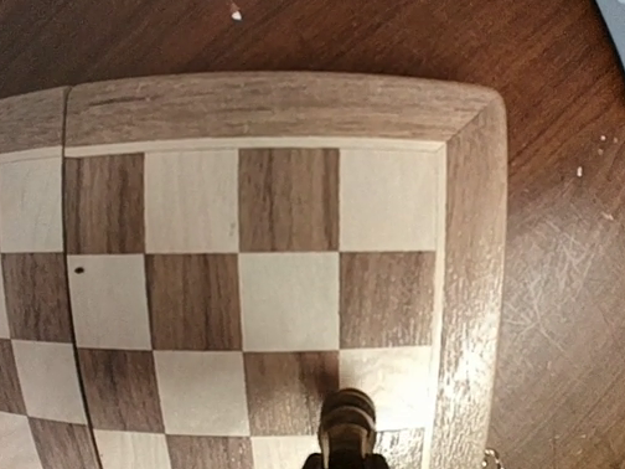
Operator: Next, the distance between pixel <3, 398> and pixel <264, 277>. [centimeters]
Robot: 11.7 centimeters
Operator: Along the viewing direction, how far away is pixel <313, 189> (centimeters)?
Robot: 12.2 centimeters
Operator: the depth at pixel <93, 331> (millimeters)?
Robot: 122 millimeters
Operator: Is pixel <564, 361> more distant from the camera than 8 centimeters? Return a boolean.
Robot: true
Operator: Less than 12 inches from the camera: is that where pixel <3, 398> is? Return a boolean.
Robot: true
